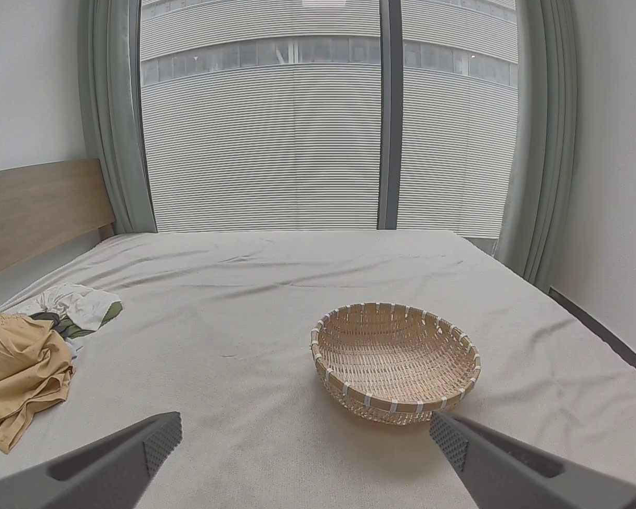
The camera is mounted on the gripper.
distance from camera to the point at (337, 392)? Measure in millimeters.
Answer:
335 mm
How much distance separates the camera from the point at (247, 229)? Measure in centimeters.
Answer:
152.5 cm
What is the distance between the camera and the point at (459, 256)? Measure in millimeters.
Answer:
1047 mm
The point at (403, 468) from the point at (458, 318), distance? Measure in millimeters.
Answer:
420 mm
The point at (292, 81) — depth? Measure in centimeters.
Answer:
129.5 cm
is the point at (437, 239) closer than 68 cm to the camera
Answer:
no
